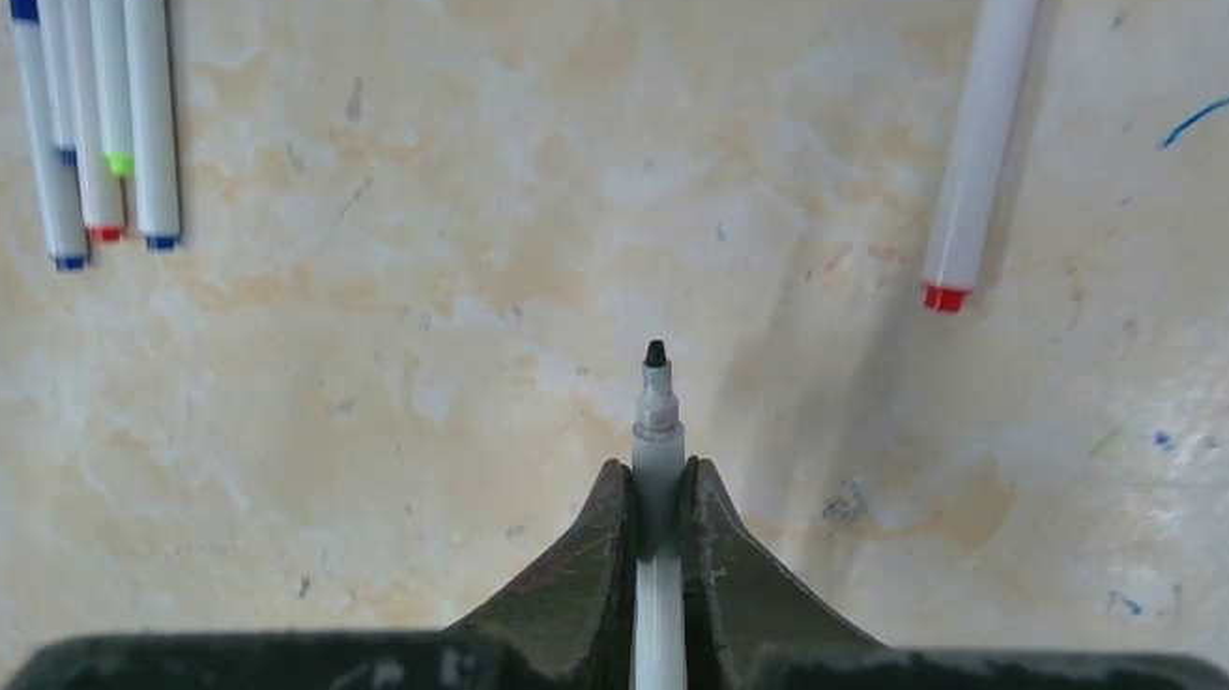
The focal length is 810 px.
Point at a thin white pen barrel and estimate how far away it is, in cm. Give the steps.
Location: (51, 174)
Edges: (24, 23), (69, 256)
Span in the image = √((69 - 24)² + (256 - 23)²) = 237 px
Real span ≈ 6.7 cm
Distance from the camera = focal length · real span / span in the image = 810 · 6.7 / 237 = 22.9 cm
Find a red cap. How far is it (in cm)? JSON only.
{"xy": [943, 300], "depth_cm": 15.3}
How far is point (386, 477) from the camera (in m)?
0.224
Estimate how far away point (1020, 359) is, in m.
0.157
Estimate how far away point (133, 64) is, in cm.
21.7
